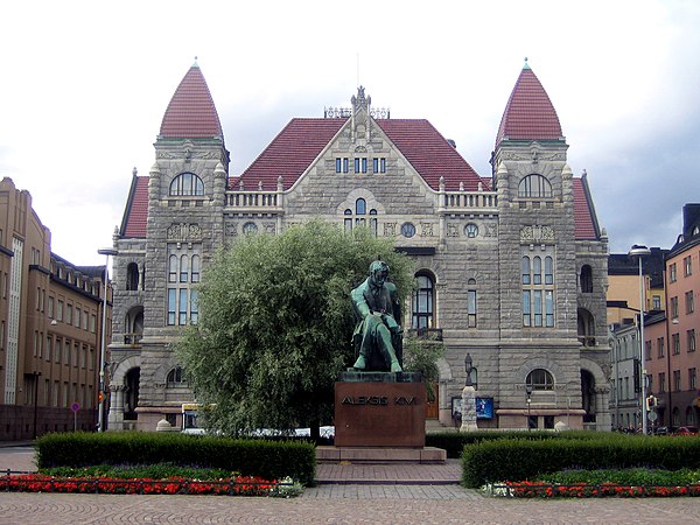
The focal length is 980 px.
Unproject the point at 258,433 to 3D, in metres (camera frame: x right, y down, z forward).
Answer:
(-3.72, 6.94, 39.66)

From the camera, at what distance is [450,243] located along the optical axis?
62.5 meters

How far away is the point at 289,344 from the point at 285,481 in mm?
16320

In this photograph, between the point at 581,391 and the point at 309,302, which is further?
the point at 581,391

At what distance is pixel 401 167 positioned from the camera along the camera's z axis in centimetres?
6312

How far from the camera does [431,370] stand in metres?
47.4

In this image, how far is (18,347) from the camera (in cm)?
6781

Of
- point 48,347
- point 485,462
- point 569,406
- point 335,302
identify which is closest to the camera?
point 485,462

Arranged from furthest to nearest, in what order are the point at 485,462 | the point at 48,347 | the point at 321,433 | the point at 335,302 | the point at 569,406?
the point at 48,347 > the point at 569,406 > the point at 321,433 > the point at 335,302 > the point at 485,462

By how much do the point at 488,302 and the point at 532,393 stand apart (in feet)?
20.6

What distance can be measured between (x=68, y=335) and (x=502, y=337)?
37144 millimetres

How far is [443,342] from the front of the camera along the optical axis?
61.2m

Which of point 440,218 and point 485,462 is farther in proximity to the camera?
point 440,218

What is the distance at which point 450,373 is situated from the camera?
202 feet

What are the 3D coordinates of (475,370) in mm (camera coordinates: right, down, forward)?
(7863, 6766, 61250)

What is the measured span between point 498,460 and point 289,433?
1682 cm

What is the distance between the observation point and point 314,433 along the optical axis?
37500 mm

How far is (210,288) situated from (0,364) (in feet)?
97.3

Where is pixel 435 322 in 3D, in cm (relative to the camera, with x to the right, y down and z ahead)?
(544, 381, 6197)

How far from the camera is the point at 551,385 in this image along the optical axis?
6125 centimetres

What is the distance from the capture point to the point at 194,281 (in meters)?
62.1

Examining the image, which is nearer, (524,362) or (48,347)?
(524,362)

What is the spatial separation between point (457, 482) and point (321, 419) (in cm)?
1557
